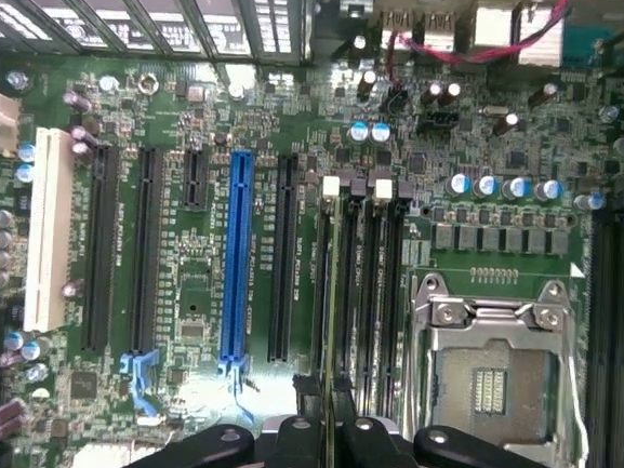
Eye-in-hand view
(1) If I drew a straight line from the spot at (x=382, y=369) to the spot at (x=572, y=463), how long would it be, in inches?
Solution: 3.7 inches
(2) Let me know the depth of the spot at (x=208, y=132). In inches, please.
Solution: 7.5 inches
(3) What's the length of the vector from the spot at (x=283, y=178) to the spot at (x=40, y=313), in inches?
Solution: 4.6 inches
(4) What's the distance from my viewpoint to the spot at (x=456, y=209), in inches?
Solution: 7.6 inches
